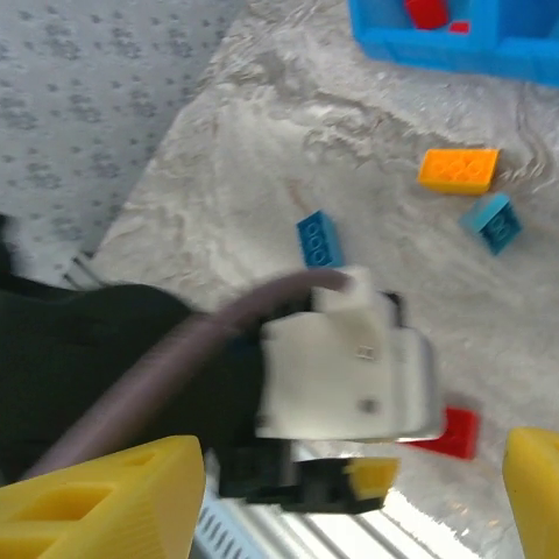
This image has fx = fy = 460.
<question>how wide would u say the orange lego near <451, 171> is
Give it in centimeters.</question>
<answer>3.7 centimeters</answer>
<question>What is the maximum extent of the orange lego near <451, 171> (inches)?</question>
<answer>2.5 inches</answer>
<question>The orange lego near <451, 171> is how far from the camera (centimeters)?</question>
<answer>38.4 centimeters</answer>
